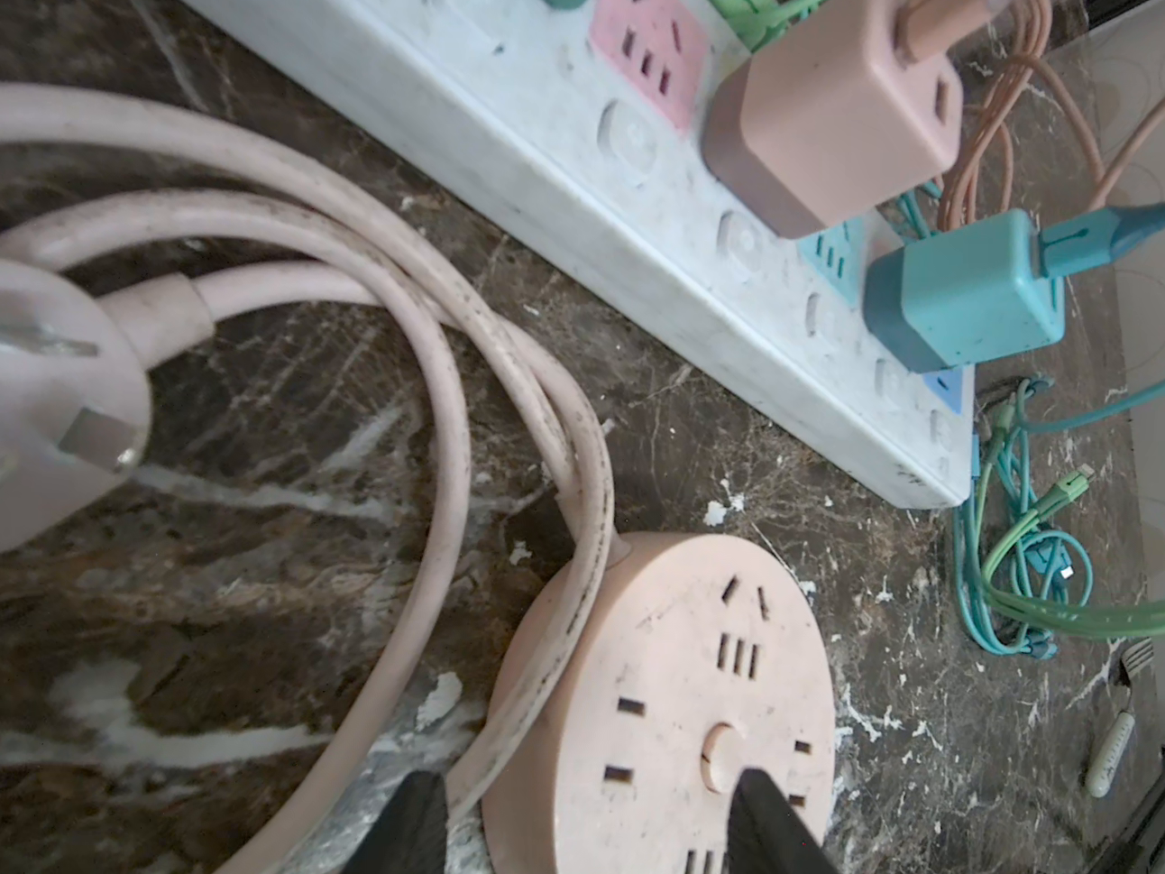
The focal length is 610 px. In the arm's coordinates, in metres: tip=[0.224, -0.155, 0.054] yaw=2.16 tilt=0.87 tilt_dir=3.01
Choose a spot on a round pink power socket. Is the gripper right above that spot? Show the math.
Round pink power socket: at (662, 662)
Spot straight below the gripper: (499, 771)
Error right in the picture ≈ 0.040 m
Error up in the picture ≈ 0.014 m
Picture right, in the arm's axes = (cos(yaw), sin(yaw)) = (cos(2.16), sin(2.16)) = (-0.556, 0.831)
Picture up, in the arm's axes = (-sin(yaw), cos(yaw)) = (-0.831, -0.556)
Move = error right × picture right + error up × picture up = 0.040 × (-0.556, 0.831) + 0.014 × (-0.831, -0.556) = (-0.034, 0.025) m
Target = tip + move = (0.224, -0.155) + (-0.034, 0.025) = (0.190, -0.130) m
Length of the move = √((-0.034)² + 0.025²) = 0.042 m
Lined up (within 0.02 m)? 0.042 ≥ 0.02, so no
